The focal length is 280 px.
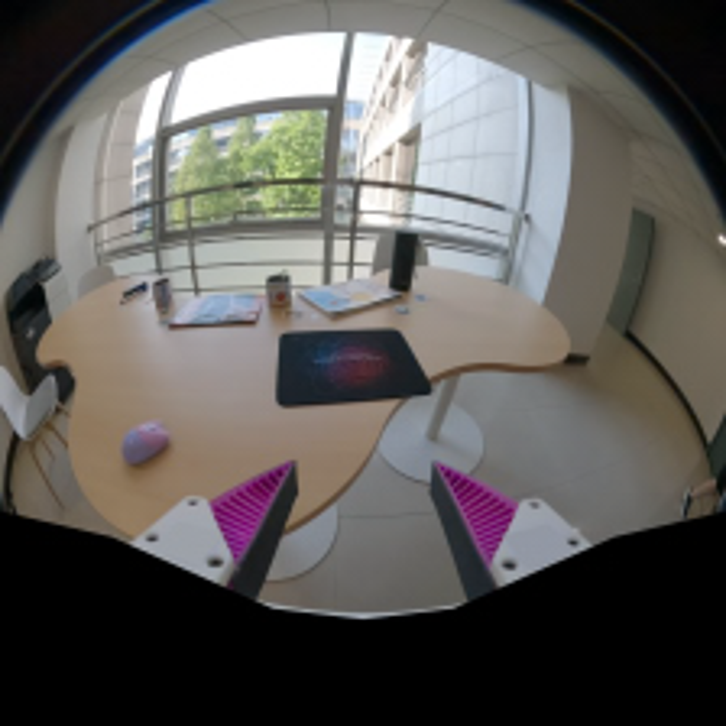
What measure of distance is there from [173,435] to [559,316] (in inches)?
95.27

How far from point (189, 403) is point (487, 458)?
1.33 metres

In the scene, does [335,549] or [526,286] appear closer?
[335,549]

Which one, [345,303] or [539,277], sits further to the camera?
[539,277]

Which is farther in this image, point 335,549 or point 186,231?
point 186,231

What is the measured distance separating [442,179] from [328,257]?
1.46 m

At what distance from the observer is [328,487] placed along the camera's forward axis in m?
0.36

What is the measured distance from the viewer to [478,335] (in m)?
0.76

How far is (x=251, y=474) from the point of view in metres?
0.36

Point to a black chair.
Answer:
(34, 325)

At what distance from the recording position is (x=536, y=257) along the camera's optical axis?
178.6 cm

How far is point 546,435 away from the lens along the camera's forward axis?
1.40 m

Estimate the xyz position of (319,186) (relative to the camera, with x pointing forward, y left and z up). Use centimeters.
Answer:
(174.5, 31.8, 126.6)

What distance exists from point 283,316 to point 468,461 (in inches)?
42.60

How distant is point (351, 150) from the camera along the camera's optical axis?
163.0 cm

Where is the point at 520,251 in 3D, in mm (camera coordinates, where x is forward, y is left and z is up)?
(1983, -1314, 930)

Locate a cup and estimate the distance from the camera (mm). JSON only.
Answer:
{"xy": [280, 293], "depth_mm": 758}

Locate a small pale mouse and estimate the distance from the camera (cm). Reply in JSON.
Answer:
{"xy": [147, 442], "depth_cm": 33.6}

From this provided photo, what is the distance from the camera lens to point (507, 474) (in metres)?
1.20

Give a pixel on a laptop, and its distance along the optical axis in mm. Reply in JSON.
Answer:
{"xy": [345, 296], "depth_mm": 865}

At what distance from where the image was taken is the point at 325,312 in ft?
2.54

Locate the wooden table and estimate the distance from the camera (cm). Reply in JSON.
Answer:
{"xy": [244, 390], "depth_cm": 50.0}
